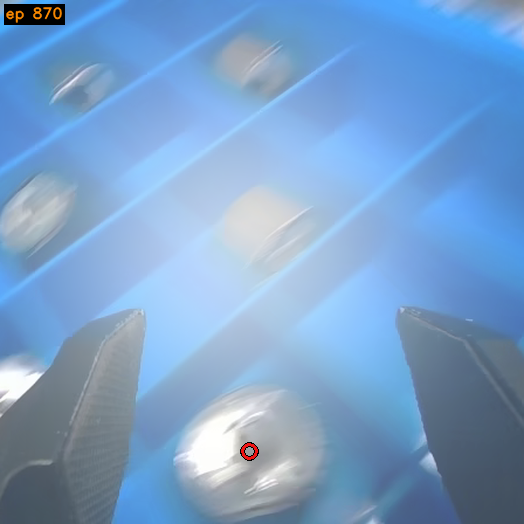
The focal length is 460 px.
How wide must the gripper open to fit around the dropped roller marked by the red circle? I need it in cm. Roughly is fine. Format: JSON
{"result_cm": 4}
